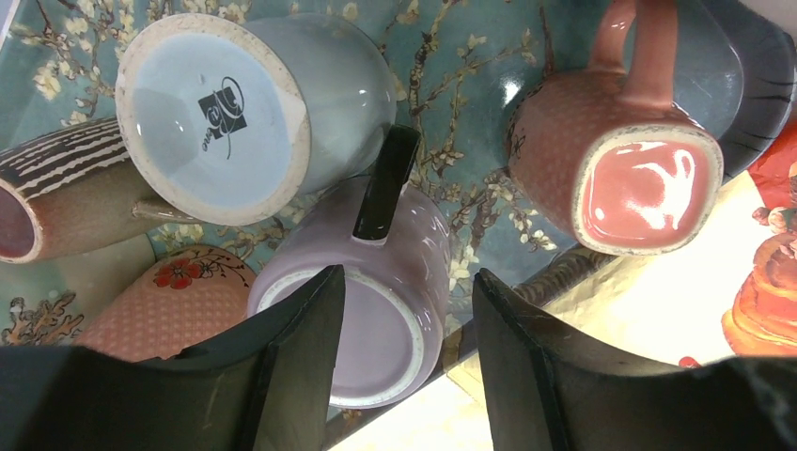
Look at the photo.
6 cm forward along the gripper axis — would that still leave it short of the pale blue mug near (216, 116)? no
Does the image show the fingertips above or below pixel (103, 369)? above
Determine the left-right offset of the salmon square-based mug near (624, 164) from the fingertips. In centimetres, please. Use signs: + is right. 6.7
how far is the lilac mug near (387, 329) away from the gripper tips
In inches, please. 0.9
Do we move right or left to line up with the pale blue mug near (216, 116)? left
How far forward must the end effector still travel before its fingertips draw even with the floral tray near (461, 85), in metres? 0.102
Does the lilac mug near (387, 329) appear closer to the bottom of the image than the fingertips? yes
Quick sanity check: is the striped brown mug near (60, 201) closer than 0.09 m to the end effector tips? no
